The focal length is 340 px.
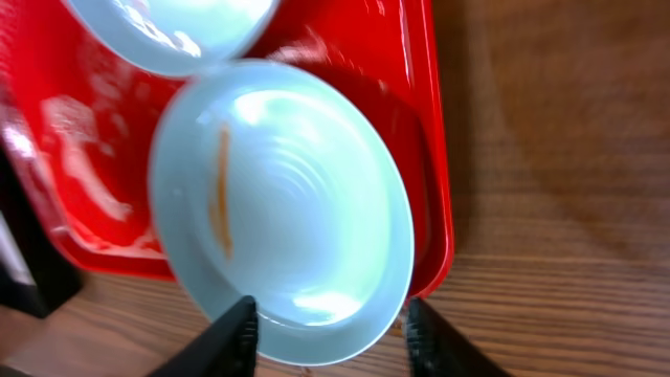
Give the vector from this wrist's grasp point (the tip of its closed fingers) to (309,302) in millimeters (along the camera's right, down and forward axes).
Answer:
(-15, 42, 133)

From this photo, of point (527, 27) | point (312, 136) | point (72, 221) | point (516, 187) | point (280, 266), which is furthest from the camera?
point (72, 221)

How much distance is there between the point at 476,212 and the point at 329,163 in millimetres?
82

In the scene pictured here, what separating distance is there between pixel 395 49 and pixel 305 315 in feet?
0.574

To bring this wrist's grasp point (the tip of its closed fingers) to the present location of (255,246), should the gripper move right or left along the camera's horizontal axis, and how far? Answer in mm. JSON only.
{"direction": "left", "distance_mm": 52}

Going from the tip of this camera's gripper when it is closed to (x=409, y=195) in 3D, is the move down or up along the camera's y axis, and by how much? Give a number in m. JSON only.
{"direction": "up", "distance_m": 0.031}

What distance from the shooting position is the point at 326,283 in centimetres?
21.7

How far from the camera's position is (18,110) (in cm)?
32.1

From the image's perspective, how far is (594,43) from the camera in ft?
0.439

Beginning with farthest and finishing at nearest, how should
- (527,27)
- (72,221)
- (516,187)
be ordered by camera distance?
(72,221) > (516,187) > (527,27)

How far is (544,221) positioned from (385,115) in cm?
9.3

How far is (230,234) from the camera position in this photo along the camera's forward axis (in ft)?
0.784

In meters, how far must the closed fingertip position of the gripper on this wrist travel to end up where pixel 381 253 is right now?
0.102

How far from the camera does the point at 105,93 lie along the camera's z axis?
262 mm

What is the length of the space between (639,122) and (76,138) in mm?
384

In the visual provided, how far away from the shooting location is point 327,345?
8.22 inches

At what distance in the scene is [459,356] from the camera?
0.062m

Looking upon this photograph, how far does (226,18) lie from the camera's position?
0.189 meters

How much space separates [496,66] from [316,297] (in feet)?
0.553

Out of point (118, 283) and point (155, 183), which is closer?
point (155, 183)

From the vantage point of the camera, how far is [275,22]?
0.597 ft

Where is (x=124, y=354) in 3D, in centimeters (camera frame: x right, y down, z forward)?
(-25.6, 20.6, 41.4)

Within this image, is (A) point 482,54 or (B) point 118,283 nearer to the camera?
(A) point 482,54

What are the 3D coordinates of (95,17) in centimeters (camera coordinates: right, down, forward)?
(-14.7, -10.5, 20.9)

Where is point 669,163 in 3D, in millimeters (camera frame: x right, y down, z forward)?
(136, -9, 136)

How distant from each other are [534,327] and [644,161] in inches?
3.85
